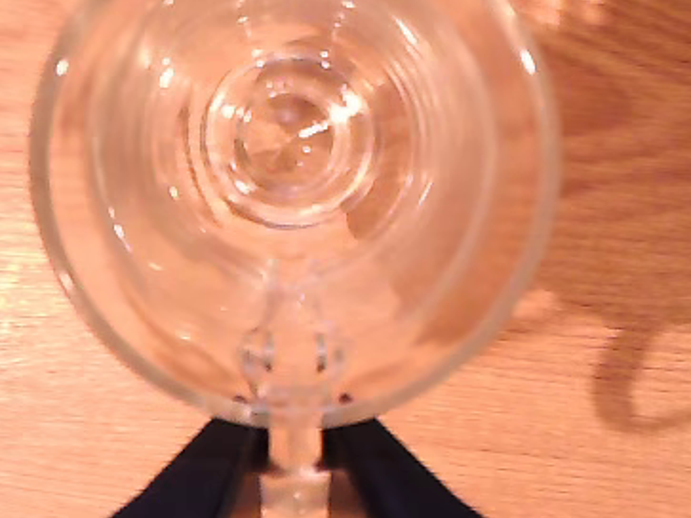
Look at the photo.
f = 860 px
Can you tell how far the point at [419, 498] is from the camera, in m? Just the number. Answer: 0.097
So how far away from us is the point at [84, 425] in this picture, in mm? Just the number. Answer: 225
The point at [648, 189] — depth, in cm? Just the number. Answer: 22.1
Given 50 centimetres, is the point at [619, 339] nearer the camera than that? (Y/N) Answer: Y
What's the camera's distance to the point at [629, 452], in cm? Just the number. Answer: 23.4
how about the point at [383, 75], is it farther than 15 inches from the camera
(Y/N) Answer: N
